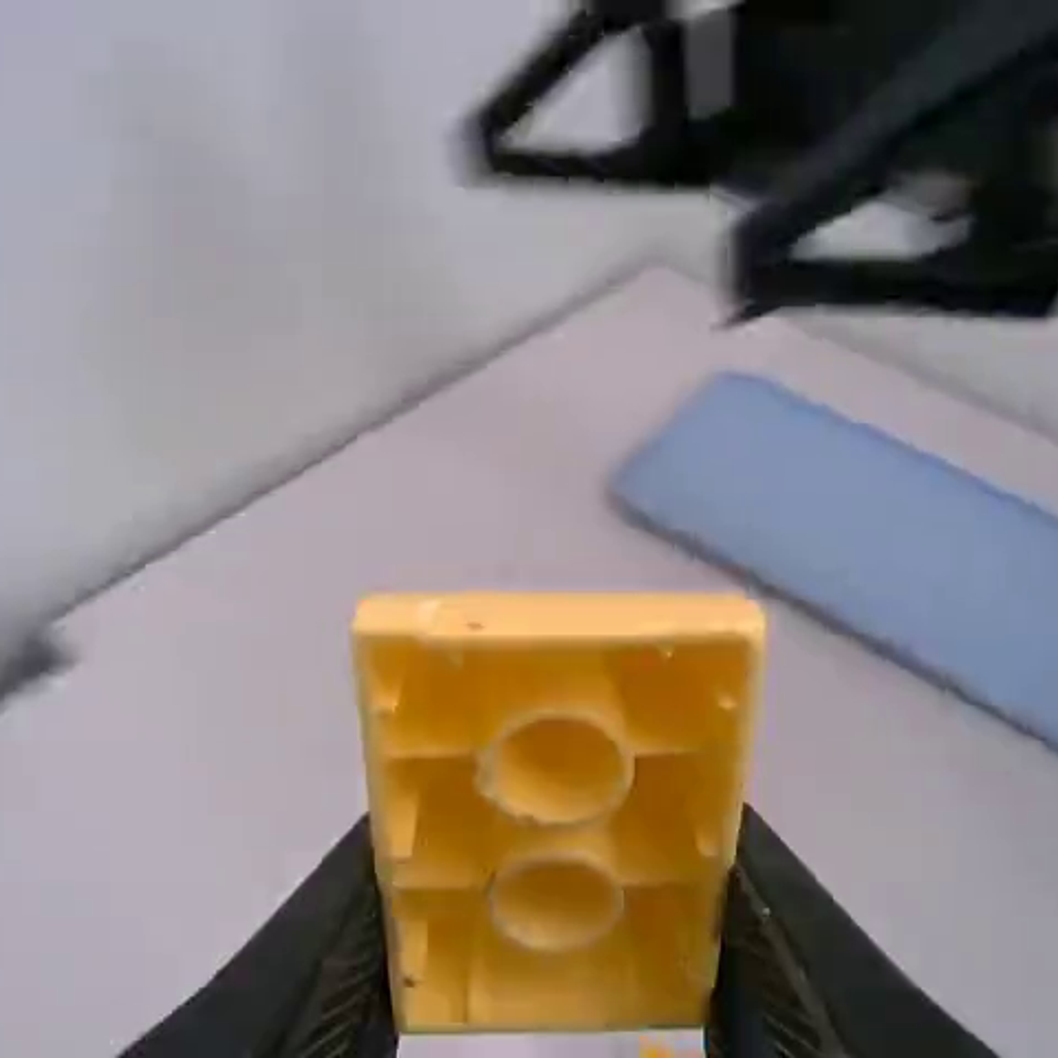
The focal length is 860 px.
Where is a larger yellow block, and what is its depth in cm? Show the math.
Location: (556, 739)
Endpoints: (371, 813), (739, 813)
Span in the image = 739 − 371 = 368 px
True span ≈ 3.3 cm
Distance from the camera = focal length × true span ÷ span in the image = 860 × 3.3 ÷ 368 = 7.7 cm
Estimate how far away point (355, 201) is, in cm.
54.3
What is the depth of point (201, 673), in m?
0.457
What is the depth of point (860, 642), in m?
0.581
